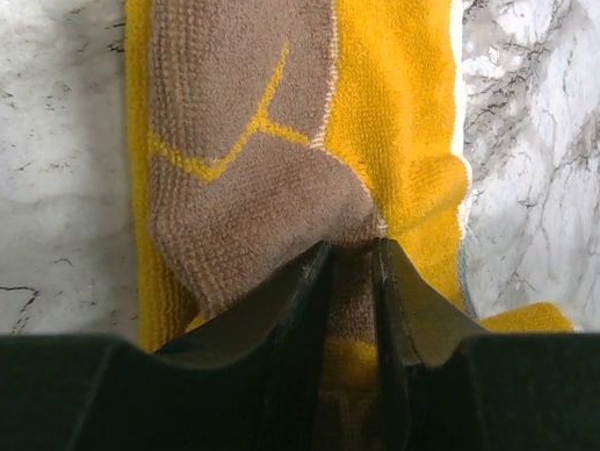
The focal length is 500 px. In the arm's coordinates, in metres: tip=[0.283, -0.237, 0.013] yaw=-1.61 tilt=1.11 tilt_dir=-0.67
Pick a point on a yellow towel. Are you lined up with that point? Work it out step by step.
Yellow towel: at (388, 64)
Where the gripper would land if lowered vertically: (349, 249)
Offset right in the image ~ 0.011 m
Offset up in the image ~ 0.054 m
Image right, in the arm's axes = (cos(yaw), sin(yaw)) = (cos(-1.61), sin(-1.61)) = (-0.039, -0.999)
Image up, in the arm's axes = (-sin(yaw), cos(yaw)) = (0.999, -0.039)
Move = offset right * image right + offset up * image up = 0.011 * (-0.039, -0.999) + 0.054 * (0.999, -0.039) = (0.054, -0.013) m
Target = tip + move = (0.283, -0.237) + (0.054, -0.013) = (0.337, -0.250) m
Length of the move = sqrt(0.054**2 + (-0.013)**2) = 0.056 m
Lined up (within 0.02 m)? 0.056 >= 0.02, so no
